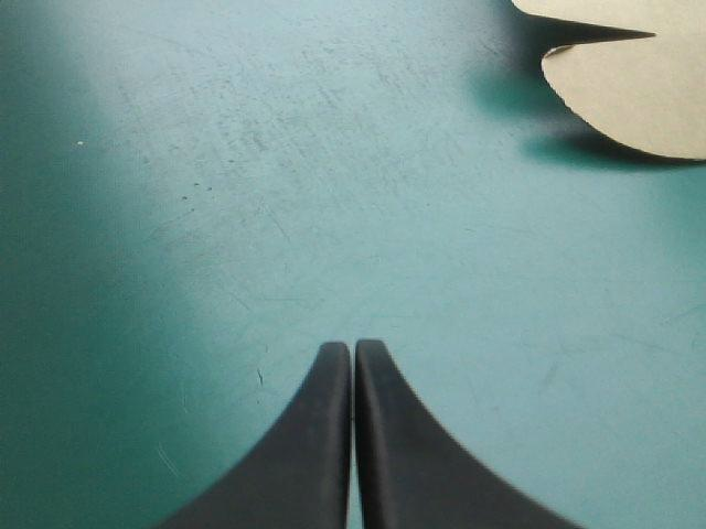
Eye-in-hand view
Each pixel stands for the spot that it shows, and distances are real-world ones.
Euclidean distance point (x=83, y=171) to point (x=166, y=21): 20 centimeters
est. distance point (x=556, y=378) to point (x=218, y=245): 20 centimeters
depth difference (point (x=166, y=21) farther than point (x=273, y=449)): 43 centimeters
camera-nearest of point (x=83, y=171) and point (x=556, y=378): point (x=556, y=378)
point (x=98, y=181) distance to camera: 37 centimeters
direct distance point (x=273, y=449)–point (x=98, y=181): 34 centimeters
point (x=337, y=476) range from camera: 7 centimeters
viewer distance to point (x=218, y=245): 33 centimeters
